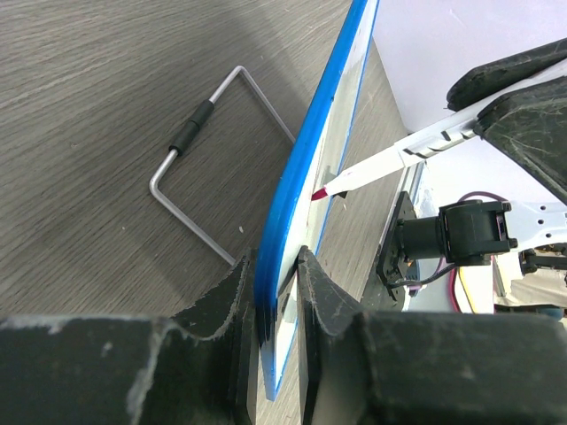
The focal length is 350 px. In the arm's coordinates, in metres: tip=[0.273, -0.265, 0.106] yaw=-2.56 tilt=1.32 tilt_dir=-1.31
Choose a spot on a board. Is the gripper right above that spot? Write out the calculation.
Board: at (333, 99)
Going straight down, the gripper lands at: (154, 274)
Error right in the picture: about -0.024 m, after correcting for the viewing angle (in raw pixels, the point is right of the landing spot)
Error up in the picture: about 0.045 m
Picture right, in the arm's axes = (cos(yaw), sin(yaw)) = (cos(-2.56), sin(-2.56)) = (-0.836, -0.549)
Picture up, in the arm's axes = (-sin(yaw), cos(yaw)) = (0.549, -0.836)
Move = error right * picture right + error up * picture up = -0.024 * (-0.836, -0.549) + 0.045 * (0.549, -0.836) = (0.045, -0.024) m
New position = tip + move = (0.273, -0.265) + (0.045, -0.024) = (0.318, -0.289) m
Distance to move = sqrt(0.045^2 + (-0.024)^2) = 0.051 m
Lined up (within 0.02 m)? 0.051 >= 0.02, so no
